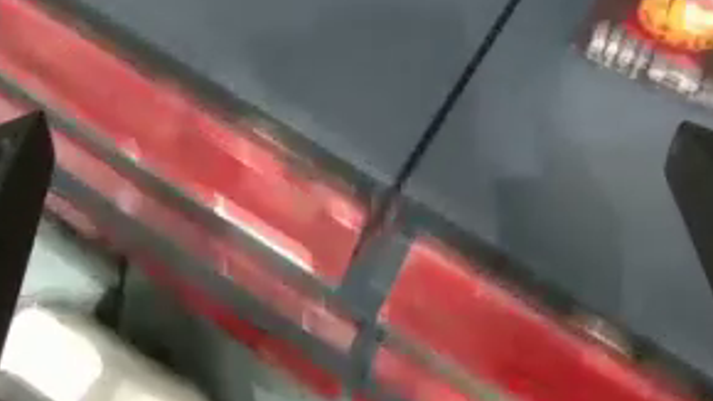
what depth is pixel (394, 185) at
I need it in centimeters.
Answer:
about 23.6 centimeters
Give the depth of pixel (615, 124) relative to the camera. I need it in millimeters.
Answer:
about 236 millimeters
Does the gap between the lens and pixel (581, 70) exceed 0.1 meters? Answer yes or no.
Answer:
yes
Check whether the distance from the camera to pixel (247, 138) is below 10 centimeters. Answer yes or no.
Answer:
no
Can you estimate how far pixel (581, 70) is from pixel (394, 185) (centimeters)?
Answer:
about 6.5 centimeters
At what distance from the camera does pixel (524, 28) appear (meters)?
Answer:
about 0.242 meters
